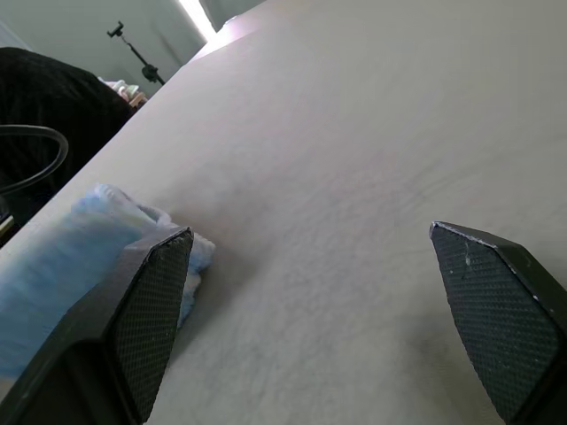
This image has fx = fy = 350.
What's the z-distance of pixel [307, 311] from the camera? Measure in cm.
14.3 cm
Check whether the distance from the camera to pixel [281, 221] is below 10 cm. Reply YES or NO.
NO
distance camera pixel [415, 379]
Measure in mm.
101 mm
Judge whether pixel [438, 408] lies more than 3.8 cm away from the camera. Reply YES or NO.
YES
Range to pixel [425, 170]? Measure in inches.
6.3 in
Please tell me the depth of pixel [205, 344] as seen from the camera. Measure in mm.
164 mm
